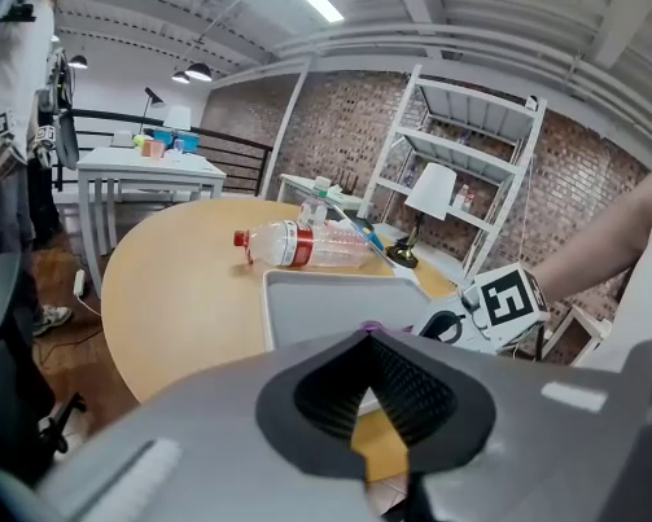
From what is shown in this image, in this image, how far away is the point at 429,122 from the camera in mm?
1469

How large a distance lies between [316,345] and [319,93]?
3.113 metres

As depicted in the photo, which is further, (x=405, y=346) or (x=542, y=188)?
(x=542, y=188)

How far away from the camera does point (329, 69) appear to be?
1.990 m

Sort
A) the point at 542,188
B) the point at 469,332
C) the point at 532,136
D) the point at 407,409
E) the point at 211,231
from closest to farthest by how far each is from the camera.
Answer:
the point at 407,409 → the point at 469,332 → the point at 211,231 → the point at 532,136 → the point at 542,188

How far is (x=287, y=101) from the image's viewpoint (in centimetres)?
253.5

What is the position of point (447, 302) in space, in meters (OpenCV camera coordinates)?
(0.169, 0.063, 0.242)

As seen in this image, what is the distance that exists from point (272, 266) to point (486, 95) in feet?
5.118

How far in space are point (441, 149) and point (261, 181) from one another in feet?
8.783

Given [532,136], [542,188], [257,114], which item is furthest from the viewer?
[257,114]

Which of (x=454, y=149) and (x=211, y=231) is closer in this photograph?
(x=211, y=231)

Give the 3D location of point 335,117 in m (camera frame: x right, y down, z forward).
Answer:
(0.052, -1.807, 2.095)

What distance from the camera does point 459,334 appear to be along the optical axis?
0.219 meters

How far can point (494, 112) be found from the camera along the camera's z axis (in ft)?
2.681

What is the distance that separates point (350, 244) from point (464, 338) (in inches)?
13.49

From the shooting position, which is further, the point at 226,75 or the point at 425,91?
the point at 226,75

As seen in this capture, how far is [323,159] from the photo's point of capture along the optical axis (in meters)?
2.316

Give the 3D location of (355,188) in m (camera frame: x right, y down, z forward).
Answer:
(0.327, -0.834, 2.126)

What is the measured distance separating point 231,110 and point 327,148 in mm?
3082

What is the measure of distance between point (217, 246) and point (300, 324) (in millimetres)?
279

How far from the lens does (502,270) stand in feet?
0.551

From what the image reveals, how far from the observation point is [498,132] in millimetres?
1056

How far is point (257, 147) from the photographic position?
2599mm
